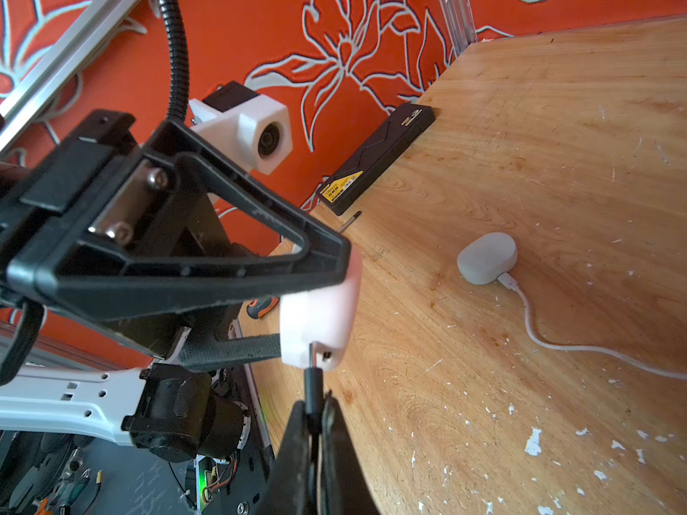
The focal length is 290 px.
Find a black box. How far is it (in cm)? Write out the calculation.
Location: (407, 122)
Opposite edges: (326, 205), (423, 106)
Size in pixels = sqrt((423 - 326)^2 + (205 - 106)^2) = 139 px
Physical size: about 25.2 cm
Depth = focal length * physical size / size in pixels = 290 * 25.2 / 139 = 52.6 cm
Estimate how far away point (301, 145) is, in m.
0.61
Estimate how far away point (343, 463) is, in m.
0.07
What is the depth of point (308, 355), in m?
0.10
